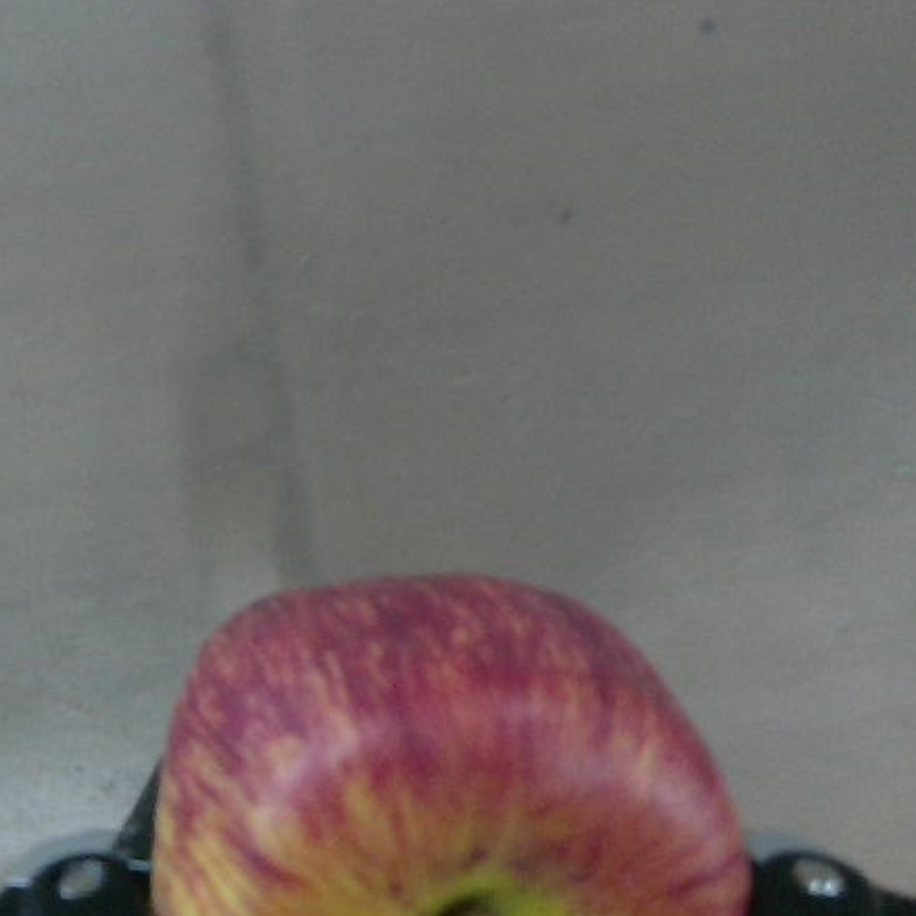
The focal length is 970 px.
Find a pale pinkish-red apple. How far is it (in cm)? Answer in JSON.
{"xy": [449, 752], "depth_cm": 10.2}
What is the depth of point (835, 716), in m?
0.240
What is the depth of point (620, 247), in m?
0.236
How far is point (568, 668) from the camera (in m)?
0.110
